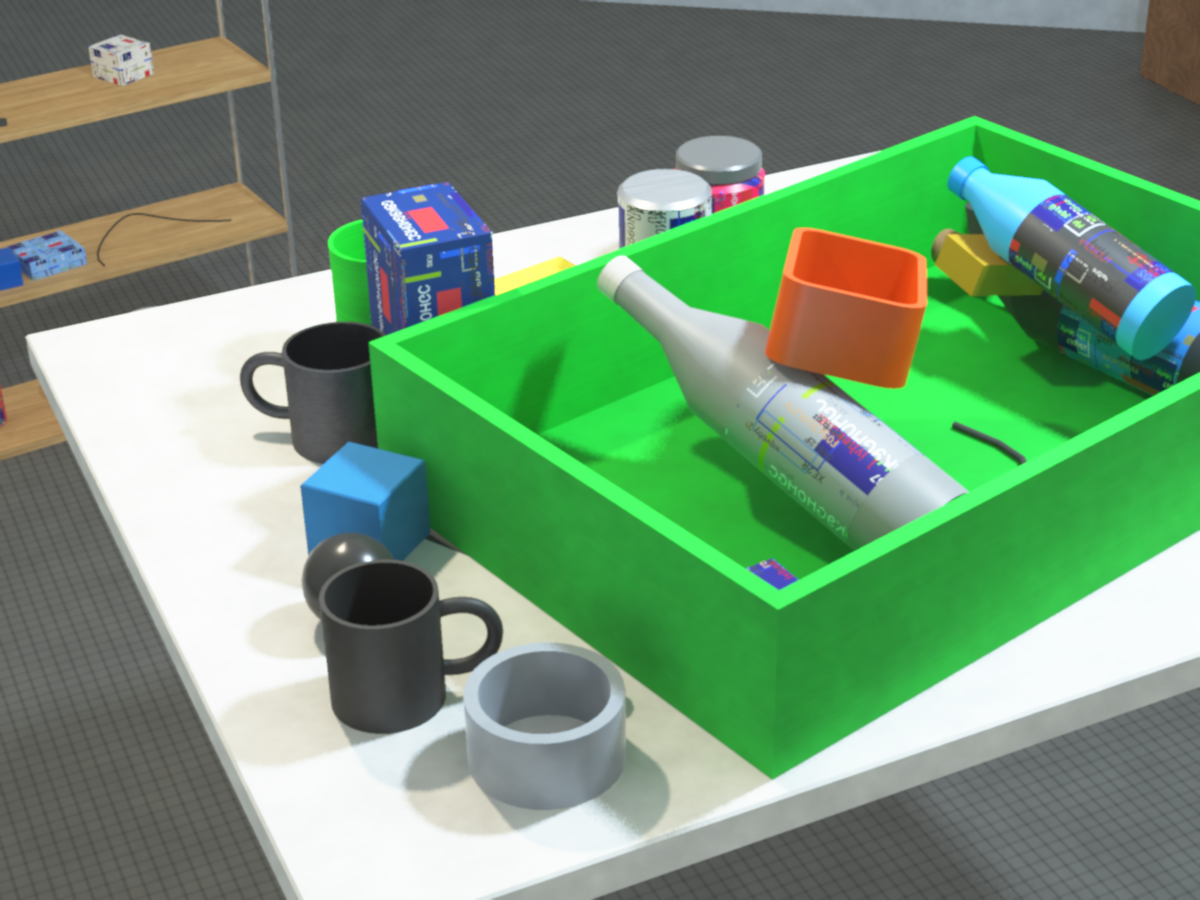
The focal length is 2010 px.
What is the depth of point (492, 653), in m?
1.207
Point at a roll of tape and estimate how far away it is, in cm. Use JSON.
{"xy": [545, 757], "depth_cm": 111.1}
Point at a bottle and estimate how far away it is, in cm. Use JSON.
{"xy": [1077, 258], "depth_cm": 142.5}
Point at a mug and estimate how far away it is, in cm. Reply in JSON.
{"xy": [395, 656], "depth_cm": 116.3}
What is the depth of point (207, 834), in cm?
221.7
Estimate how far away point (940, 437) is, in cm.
146.0
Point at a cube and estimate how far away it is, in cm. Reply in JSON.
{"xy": [368, 499], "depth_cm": 129.9}
